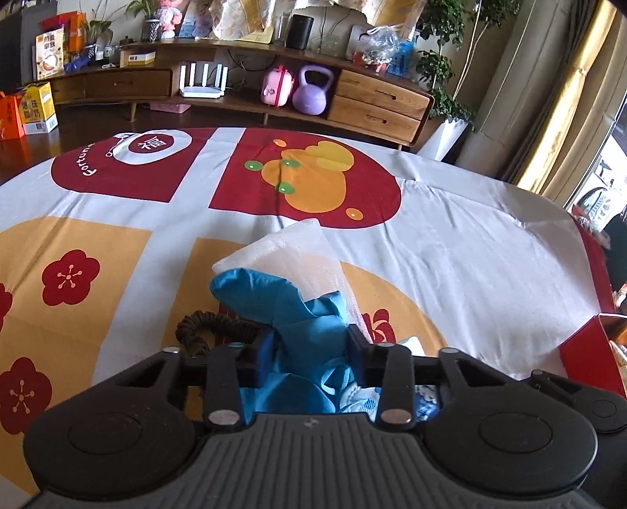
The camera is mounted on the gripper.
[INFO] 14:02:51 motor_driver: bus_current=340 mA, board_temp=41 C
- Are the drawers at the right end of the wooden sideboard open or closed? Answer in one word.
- Closed
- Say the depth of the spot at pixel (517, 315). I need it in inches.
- I'd say 10.2 inches.
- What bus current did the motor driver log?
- 340 mA
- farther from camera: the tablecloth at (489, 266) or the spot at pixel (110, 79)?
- The farther one is the spot at pixel (110, 79).
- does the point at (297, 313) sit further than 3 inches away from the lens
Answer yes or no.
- Yes.
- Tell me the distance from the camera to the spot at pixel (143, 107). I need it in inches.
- The camera is 54.5 inches from the spot at pixel (143, 107).
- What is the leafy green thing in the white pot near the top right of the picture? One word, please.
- Plant
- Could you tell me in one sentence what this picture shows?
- A black gripper is holding a bunched-up shiny blue item over a table with a red, white and tan patterned cover, with a wooden sideboard and houseplants in the background.
